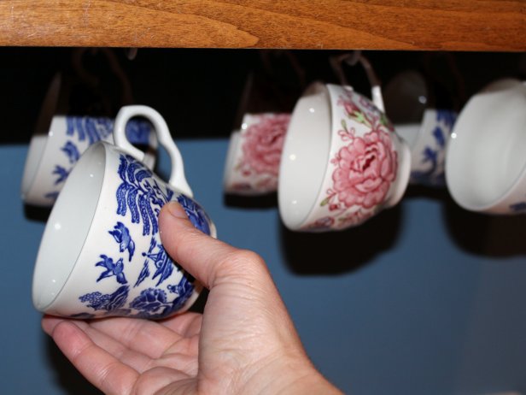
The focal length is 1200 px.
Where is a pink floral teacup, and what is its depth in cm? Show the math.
Pixel: (339, 160)
Endpoints: (320, 230), (358, 93)
Span in pixels = sqrt((358 - 320)**2 + (230 - 93)**2) = 142 px
Actual span ~ 7.6 cm
Depth = focal length * actual span / span in pixels = 1200 * 7.6 / 142 = 64.2 cm
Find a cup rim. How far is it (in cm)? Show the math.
Pixel: (53, 225)
Endpoints: (37, 309), (101, 141)
Span in pixels = sqrt((101 - 37)**2 + (309 - 141)**2) = 180 px
Actual span ~ 8.7 cm
Depth = focal length * actual span / span in pixels = 1200 * 8.7 / 180 = 58.0 cm
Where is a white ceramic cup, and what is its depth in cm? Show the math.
Pixel: (116, 234)
Endpoints: (92, 316), (150, 108)
Span in pixels = sqrt((150 - 92)**2 + (316 - 108)**2) = 216 px
Actual span ~ 10.4 cm
Depth = focal length * actual span / span in pixels = 1200 * 10.4 / 216 = 57.8 cm
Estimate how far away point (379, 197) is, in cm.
64.6
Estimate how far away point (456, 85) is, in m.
0.745
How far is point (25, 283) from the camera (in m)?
0.686
